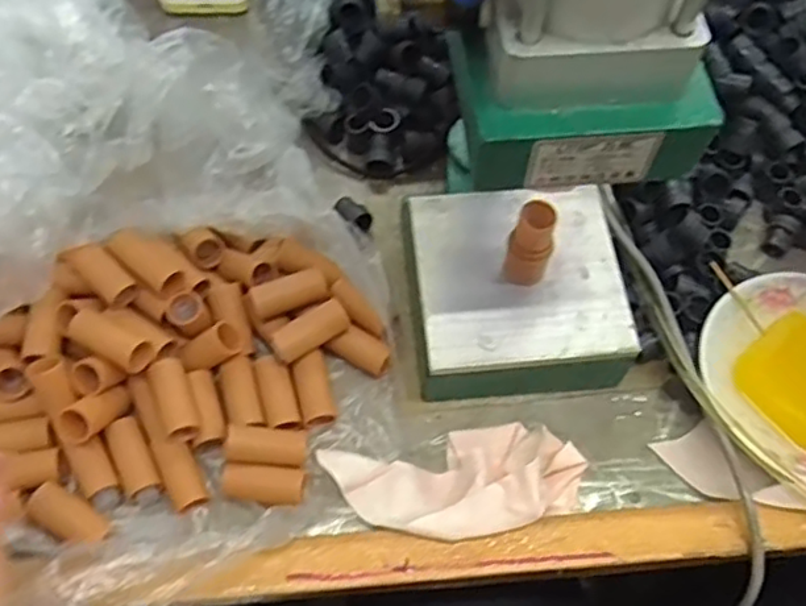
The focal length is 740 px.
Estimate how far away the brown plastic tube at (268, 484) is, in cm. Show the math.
Opposite edges: (221, 481), (304, 489)
Physical size ≈ 4.7 cm
Apparent size = √((304 − 221)² + (489 − 481)²) = 83 px
Distance from the camera = focal length × physical size / apparent size = 740 × 4.7 / 83 = 41.9 cm
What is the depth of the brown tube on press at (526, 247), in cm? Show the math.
Opposite edges: (540, 199), (522, 285)
Physical size ≈ 5.1 cm
Apparent size = √((540 − 522)² + (285 − 199)²) = 88 px
Distance from the camera = focal length × physical size / apparent size = 740 × 5.1 / 88 = 42.9 cm
